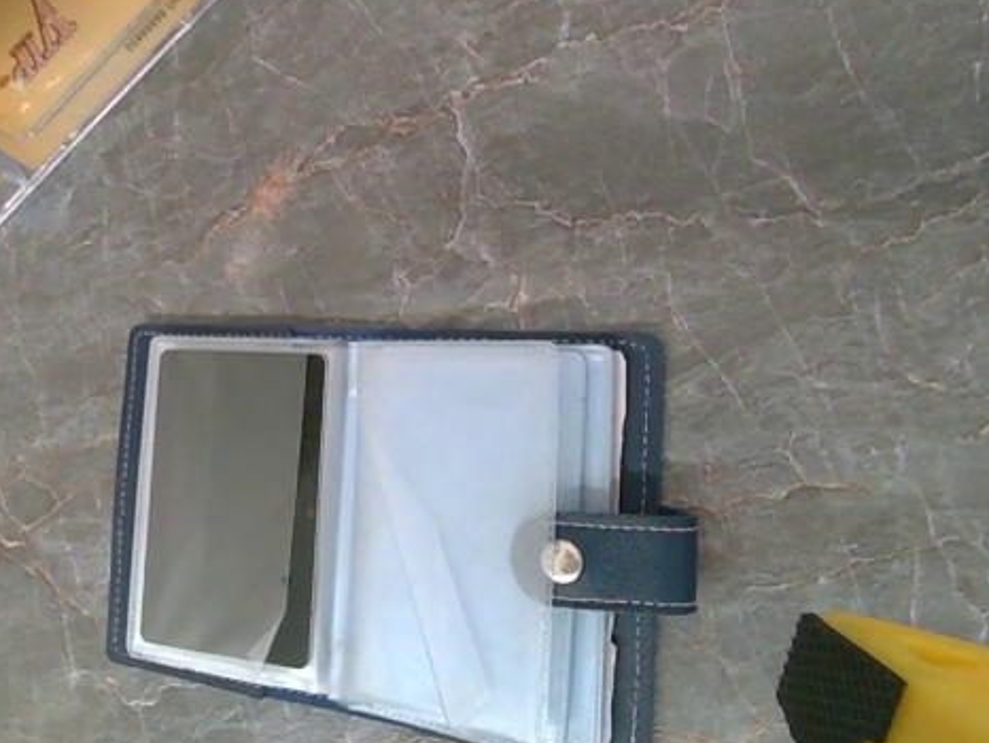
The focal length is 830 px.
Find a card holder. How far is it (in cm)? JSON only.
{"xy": [457, 457], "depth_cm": 21.0}
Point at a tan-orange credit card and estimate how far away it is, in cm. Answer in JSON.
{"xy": [71, 1], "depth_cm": 25.6}
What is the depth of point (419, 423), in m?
0.216
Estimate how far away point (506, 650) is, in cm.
19.7
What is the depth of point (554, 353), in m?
0.204
